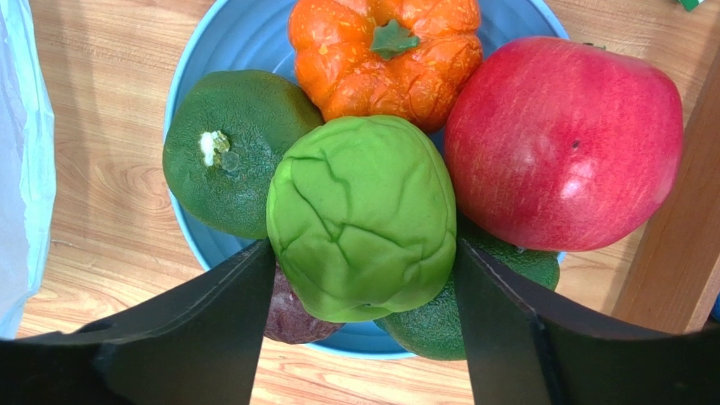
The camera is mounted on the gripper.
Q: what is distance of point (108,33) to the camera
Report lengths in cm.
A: 20.9 centimetres.
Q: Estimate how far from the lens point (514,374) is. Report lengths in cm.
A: 8.5 centimetres.
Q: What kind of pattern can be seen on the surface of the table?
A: The table has a light brown wood-grain pattern.
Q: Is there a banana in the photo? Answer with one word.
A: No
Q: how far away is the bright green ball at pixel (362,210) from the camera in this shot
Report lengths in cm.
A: 11.7 centimetres.
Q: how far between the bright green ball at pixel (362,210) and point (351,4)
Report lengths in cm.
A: 7.8 centimetres.
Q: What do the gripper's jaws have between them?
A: The jaws have a round, bright green, cabbage-like object between them.
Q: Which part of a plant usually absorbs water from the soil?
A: The roots usually absorb water from the soil.
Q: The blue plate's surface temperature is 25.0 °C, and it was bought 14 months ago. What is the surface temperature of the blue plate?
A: The blue plate's surface temperature is 25.0 °C.
